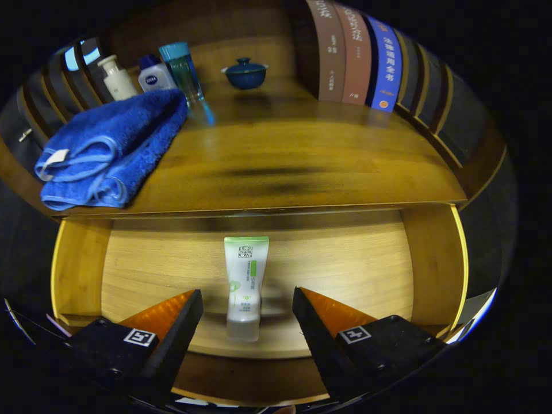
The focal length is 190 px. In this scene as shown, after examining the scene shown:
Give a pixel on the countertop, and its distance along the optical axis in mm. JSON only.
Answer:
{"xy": [290, 155], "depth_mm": 156}

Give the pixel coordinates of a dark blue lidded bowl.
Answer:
(245, 72)

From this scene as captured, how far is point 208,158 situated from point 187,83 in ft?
0.57

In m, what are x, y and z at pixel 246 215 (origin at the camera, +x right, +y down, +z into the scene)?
(-0.021, 0.007, 0.131)

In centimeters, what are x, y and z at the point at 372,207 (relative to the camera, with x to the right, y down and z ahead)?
(7.4, 0.0, 13.0)

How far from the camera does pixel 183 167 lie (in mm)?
152

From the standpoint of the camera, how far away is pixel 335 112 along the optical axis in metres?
0.20

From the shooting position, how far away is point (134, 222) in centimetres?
24.3

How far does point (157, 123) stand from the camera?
0.14 meters

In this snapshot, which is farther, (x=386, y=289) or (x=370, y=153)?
(x=386, y=289)

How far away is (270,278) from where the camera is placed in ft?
0.67

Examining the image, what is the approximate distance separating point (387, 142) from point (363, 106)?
100 mm

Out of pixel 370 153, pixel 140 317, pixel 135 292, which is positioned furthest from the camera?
pixel 135 292

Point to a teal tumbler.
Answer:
(183, 70)

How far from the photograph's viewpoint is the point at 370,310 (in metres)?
0.18

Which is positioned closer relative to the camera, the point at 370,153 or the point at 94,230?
the point at 370,153

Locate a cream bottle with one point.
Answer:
(118, 78)

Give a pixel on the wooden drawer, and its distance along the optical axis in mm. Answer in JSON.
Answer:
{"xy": [370, 271], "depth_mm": 203}

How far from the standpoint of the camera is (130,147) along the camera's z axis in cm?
11.6

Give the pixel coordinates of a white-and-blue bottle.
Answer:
(155, 75)

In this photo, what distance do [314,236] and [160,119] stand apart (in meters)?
0.23

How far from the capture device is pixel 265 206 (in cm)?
12.8

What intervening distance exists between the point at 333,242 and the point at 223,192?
0.506 ft
